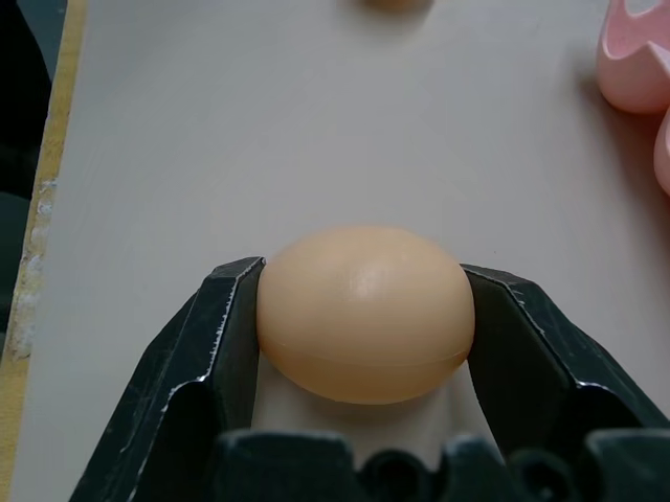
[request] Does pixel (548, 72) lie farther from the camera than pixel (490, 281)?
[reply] yes
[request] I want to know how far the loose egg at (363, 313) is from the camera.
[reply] 75 millimeters
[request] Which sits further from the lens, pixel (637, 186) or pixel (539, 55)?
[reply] pixel (539, 55)
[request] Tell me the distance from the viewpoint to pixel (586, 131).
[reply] 141 millimeters
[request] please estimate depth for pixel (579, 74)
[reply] 154 millimeters
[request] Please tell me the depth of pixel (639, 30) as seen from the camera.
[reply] 143 millimeters
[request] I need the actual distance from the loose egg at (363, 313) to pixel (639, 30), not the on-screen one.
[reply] 150 millimeters
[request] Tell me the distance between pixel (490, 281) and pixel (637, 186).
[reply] 87 millimeters
